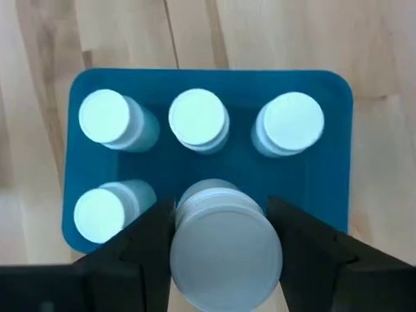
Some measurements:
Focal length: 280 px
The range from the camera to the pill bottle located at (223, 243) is 3.2 inches.
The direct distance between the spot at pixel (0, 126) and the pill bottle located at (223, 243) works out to 10.9 inches.
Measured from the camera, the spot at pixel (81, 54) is 10.1 inches away.
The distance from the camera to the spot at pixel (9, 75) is 10.3 inches.
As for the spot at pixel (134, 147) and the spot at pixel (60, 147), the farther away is the spot at pixel (60, 147).
